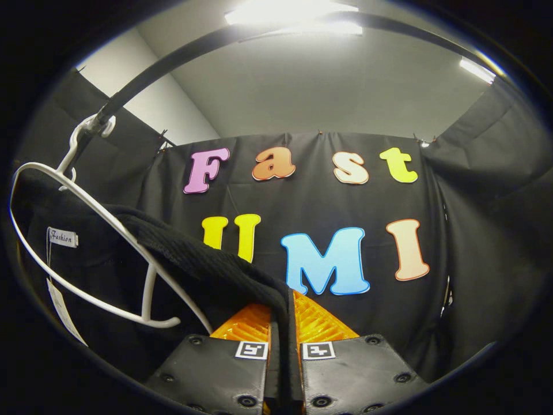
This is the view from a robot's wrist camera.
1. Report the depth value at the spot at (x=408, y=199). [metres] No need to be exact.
0.71 metres
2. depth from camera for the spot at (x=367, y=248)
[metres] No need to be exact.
0.66 metres
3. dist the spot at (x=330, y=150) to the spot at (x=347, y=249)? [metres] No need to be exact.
0.61 metres
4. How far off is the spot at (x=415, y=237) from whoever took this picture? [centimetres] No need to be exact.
62 centimetres
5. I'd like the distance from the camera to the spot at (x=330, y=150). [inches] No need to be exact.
37 inches
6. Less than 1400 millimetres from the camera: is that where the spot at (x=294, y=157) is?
Yes
